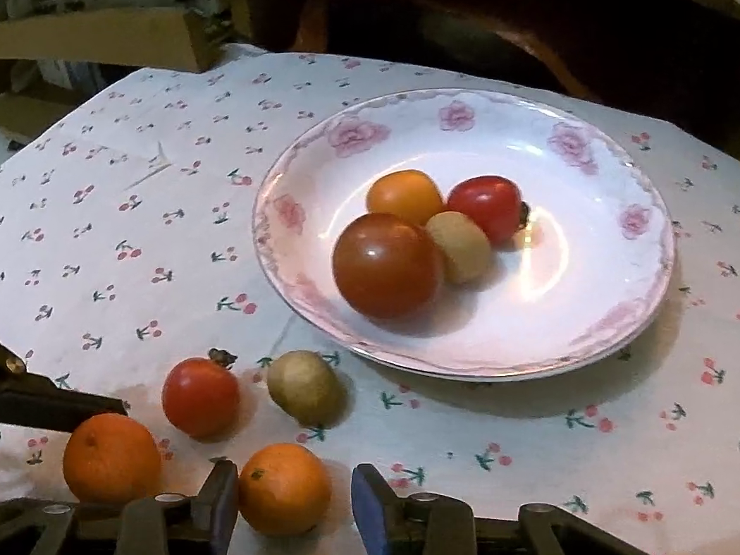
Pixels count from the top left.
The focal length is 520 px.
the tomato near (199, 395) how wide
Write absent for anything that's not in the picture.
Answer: The width of the tomato near (199, 395) is 0.030 meters.
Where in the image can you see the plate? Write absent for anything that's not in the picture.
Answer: (462, 345)
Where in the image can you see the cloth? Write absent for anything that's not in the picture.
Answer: (125, 218)
